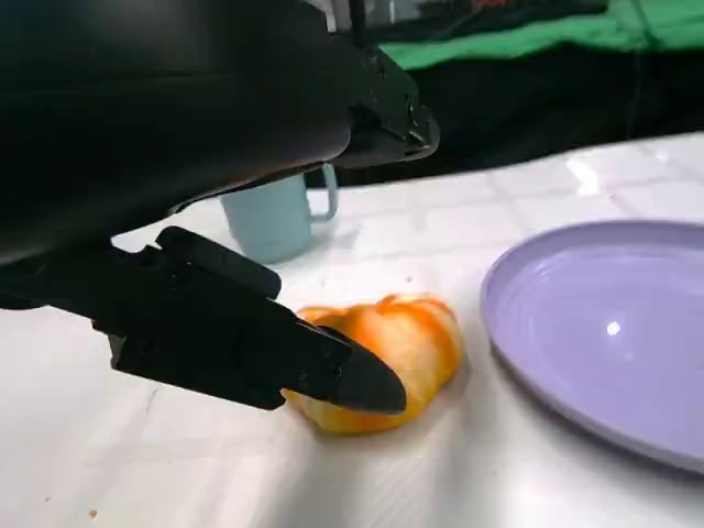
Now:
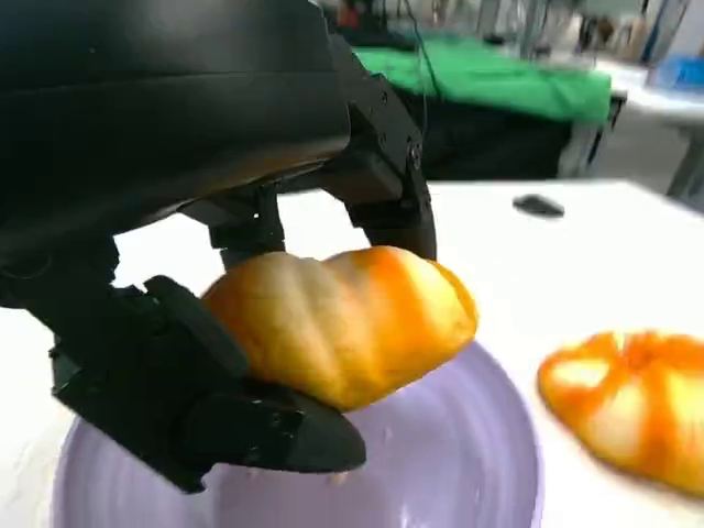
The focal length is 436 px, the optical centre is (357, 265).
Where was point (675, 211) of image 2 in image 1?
out of view
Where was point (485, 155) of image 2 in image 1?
out of view
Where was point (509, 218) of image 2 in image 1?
out of view
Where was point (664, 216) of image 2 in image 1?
out of view
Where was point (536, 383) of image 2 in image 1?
out of view
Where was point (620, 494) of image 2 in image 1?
out of view
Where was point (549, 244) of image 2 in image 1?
out of view
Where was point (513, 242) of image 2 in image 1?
out of view
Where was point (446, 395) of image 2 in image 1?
out of view
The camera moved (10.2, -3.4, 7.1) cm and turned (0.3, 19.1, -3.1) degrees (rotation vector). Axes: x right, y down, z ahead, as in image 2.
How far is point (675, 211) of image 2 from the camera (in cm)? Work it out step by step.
In image 1: out of view, so can't triangulate
Estimated depth ≈ 52.0 cm
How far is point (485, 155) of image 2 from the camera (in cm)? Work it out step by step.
In image 1: out of view, so can't triangulate
Estimated depth ≈ 76.3 cm
